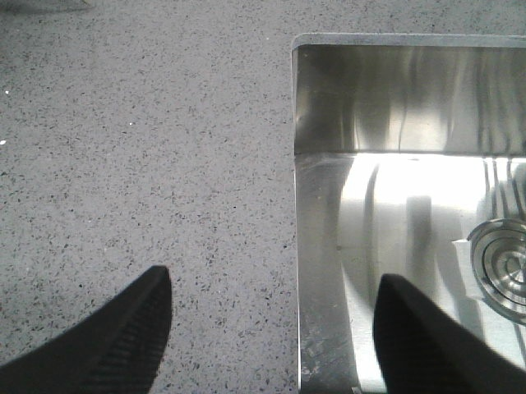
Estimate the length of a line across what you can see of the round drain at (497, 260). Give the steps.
Actual size ≈ 11.8 cm
Opposite edges: (497, 220), (497, 310)
Size in pixels = 310 − 220 = 90 px
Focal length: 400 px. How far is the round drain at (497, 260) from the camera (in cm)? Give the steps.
Distance from the camera = focal length × actual size ÷ size in pixels = 400 × 11.8 ÷ 90 = 52.4 cm
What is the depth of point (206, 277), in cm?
27.8
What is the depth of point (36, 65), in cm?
37.9
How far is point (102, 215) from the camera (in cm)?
30.3
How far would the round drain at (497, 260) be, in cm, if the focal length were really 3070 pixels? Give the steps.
Distance from the camera = focal length × actual size ÷ size in pixels = 3070 × 11.8 ÷ 90 = 402.5 cm
